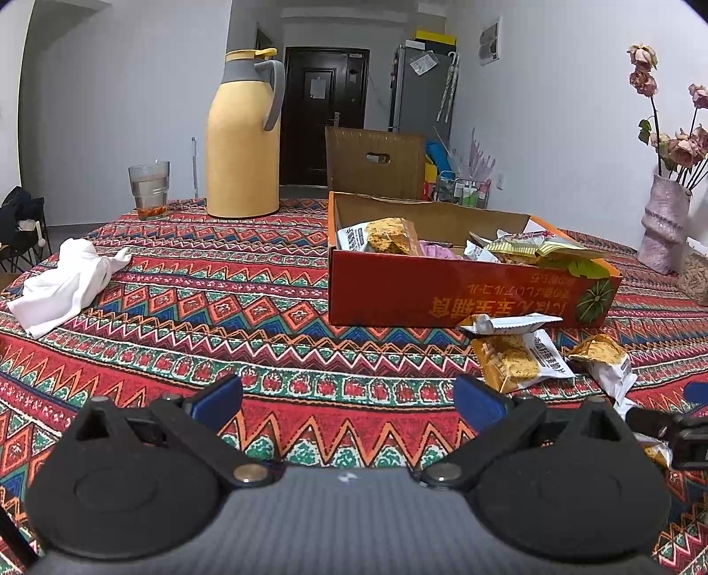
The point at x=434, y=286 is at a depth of 26.9 cm.
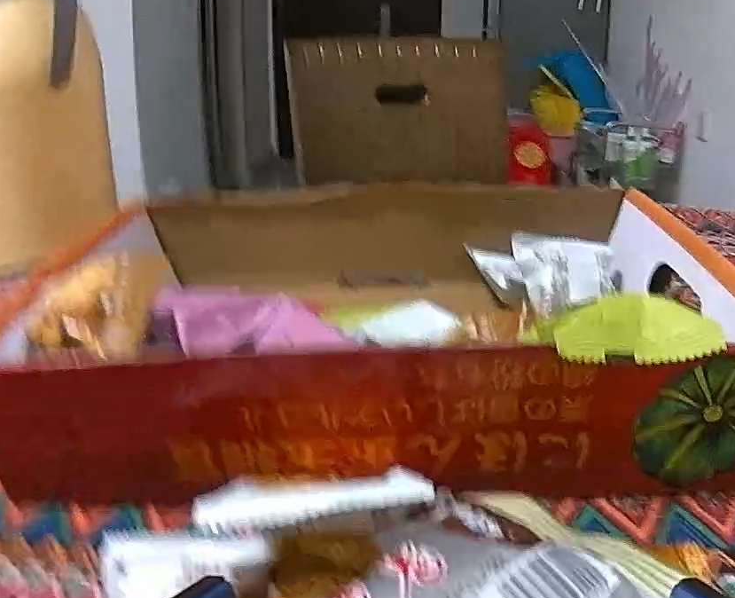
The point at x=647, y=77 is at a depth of 220.5 cm.
